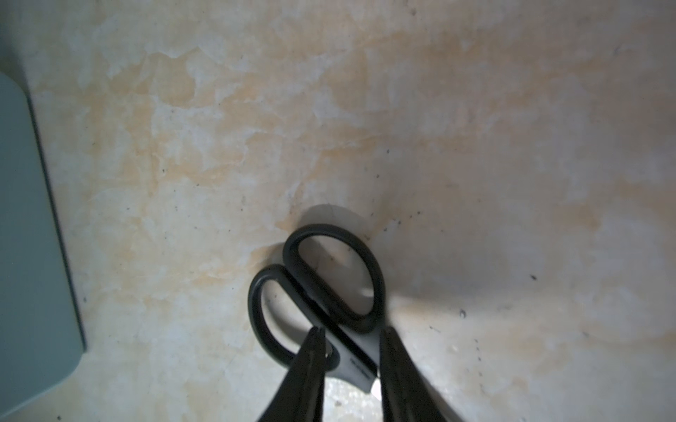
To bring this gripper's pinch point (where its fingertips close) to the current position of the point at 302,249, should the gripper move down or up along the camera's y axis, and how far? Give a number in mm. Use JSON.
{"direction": "up", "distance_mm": 31}

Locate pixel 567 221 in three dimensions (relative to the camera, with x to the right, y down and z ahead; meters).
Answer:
(0.097, 0.005, 0.102)

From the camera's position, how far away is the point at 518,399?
4.25 inches

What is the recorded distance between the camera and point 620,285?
0.327ft

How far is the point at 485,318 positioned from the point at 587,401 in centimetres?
5.3

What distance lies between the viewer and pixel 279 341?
0.126 meters

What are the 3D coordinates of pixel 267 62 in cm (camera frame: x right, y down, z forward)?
(-3.8, -7.0, 12.2)

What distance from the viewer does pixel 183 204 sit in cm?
13.3

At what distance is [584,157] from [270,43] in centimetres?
15.3

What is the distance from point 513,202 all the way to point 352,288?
0.269 ft

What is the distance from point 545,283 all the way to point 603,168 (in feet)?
0.167

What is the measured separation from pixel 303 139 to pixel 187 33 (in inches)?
3.41

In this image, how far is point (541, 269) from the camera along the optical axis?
0.342 ft

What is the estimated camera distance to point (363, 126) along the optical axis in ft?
0.376

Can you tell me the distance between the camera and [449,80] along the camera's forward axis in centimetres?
10.8

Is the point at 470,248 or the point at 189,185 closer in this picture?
the point at 470,248

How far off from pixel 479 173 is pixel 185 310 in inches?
6.65

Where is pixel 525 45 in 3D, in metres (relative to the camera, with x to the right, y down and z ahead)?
(0.079, -0.066, 0.102)

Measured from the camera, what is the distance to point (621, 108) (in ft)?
0.319

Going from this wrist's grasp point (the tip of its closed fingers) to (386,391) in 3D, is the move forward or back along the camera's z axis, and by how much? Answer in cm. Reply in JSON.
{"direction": "back", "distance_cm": 3.1}

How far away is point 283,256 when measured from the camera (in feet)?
0.381

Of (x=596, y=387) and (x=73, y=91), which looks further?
(x=73, y=91)

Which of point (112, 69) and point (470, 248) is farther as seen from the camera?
point (112, 69)

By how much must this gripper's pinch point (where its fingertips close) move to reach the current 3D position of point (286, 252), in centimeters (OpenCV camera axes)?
(-2.7, -3.1, 2.1)

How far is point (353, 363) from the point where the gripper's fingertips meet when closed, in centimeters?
2.0
